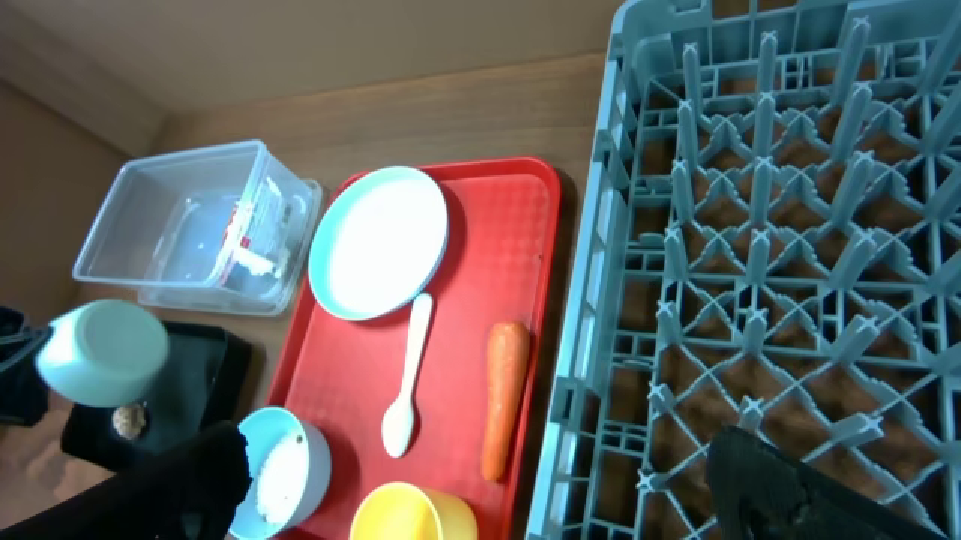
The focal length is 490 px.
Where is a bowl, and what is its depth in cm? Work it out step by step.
Position in the image: (406, 512)
Endpoints: (358, 511), (470, 511)
Apparent size = 470 - 358 = 112 px
Actual size: about 8.8 cm
Depth = focal length * actual size / apparent size = 490 * 8.8 / 112 = 38.5 cm
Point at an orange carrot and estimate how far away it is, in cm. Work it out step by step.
Position in the image: (508, 339)
Endpoints: (502, 473), (509, 323)
Apparent size = sqrt((509 - 502)^2 + (473 - 323)^2) = 150 px
Actual size: about 12.0 cm
Depth = focal length * actual size / apparent size = 490 * 12.0 / 150 = 39.2 cm
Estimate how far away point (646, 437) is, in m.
0.353
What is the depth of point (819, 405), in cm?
32.1
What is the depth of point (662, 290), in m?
0.385
